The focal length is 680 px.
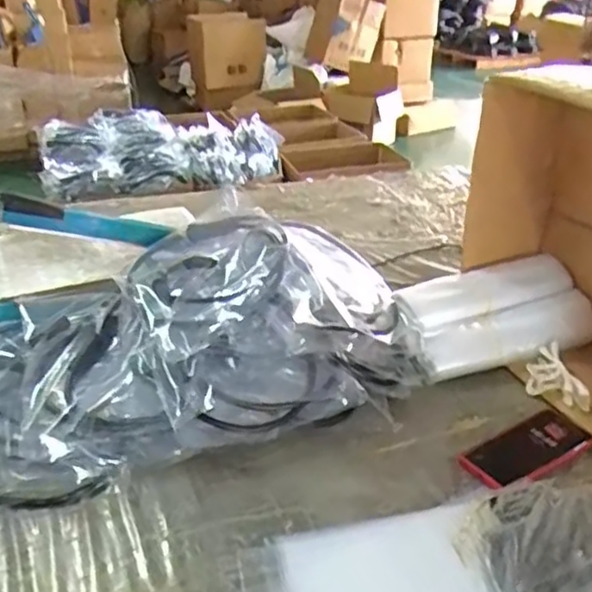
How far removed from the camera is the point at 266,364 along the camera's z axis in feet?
2.869

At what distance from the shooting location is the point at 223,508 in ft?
2.453

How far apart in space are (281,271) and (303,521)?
1.086ft

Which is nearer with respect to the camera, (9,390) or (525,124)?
(9,390)

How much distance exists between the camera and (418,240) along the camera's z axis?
1.412m

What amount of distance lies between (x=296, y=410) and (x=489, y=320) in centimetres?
34.1

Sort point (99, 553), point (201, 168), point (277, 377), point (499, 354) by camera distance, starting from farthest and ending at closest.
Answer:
point (201, 168), point (499, 354), point (277, 377), point (99, 553)

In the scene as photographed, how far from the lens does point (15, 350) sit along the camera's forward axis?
0.912 metres

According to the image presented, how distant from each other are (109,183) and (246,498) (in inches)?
69.18

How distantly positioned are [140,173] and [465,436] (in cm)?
173.4

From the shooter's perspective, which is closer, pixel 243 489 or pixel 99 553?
pixel 99 553

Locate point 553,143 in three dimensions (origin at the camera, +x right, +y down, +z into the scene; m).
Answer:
(0.394, -0.233, 1.034)

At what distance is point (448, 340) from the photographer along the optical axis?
977mm

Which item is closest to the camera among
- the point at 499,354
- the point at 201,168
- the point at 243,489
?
the point at 243,489

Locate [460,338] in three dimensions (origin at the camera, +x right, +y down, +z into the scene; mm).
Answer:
(239, 61, 981)

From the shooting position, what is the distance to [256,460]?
818mm

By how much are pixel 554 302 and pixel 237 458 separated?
53.0 centimetres

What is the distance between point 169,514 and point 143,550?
49 mm

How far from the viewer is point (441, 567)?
67.4 centimetres

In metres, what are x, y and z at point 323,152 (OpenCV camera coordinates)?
(0.110, -0.575, 2.711)

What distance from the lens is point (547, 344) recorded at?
0.974 meters

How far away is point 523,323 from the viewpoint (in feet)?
3.259

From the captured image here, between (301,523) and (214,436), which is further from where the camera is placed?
(214,436)
